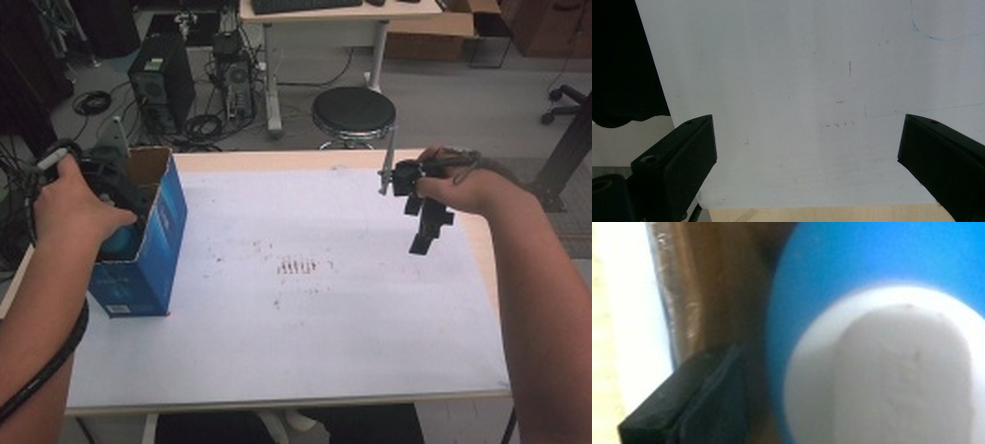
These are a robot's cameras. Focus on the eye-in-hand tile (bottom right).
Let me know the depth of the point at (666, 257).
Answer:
9.1 cm
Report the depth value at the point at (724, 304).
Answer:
11.4 cm
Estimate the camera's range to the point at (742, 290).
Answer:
12.7 cm
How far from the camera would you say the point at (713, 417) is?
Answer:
7.7 cm
